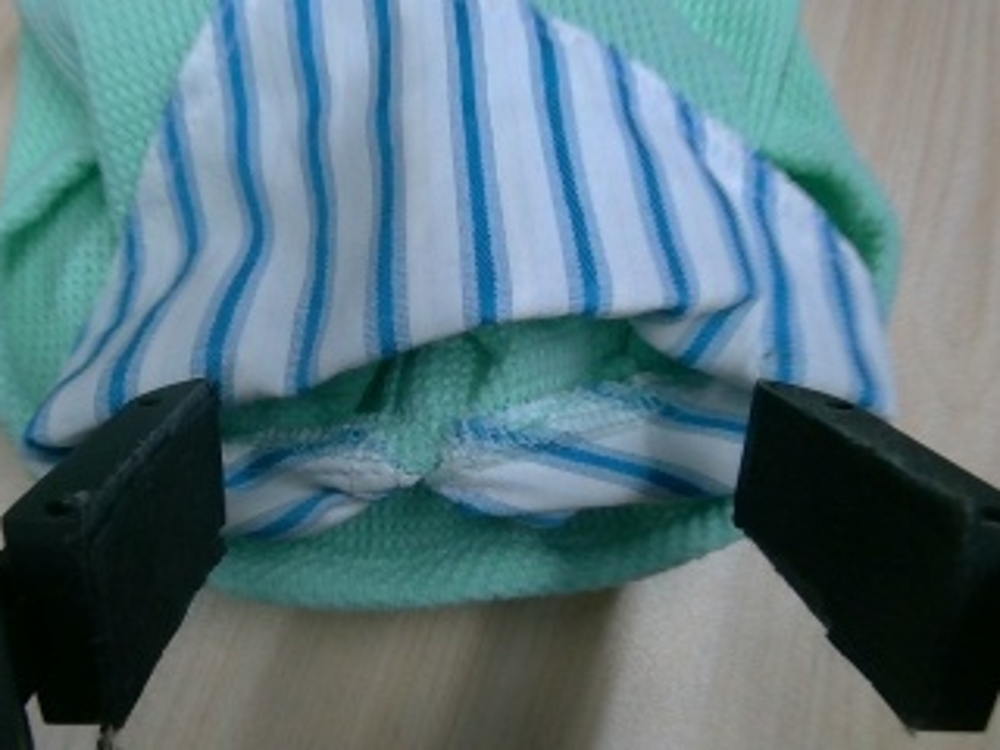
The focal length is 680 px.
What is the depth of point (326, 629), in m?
0.121
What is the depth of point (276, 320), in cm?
9.2
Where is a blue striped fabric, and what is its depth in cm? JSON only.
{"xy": [429, 176], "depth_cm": 10.3}
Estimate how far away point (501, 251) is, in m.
0.099
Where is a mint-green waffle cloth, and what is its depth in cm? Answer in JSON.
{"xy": [420, 554], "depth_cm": 11.9}
